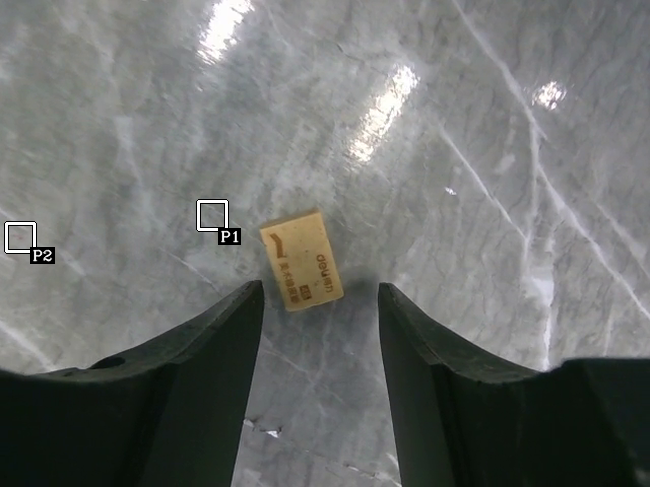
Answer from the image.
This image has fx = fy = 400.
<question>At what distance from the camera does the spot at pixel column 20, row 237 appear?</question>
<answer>Roughly 13.9 cm</answer>
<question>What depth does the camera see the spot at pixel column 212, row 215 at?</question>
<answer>Roughly 14.4 cm</answer>
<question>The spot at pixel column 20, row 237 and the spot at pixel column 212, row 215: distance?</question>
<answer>Roughly 6.7 cm</answer>
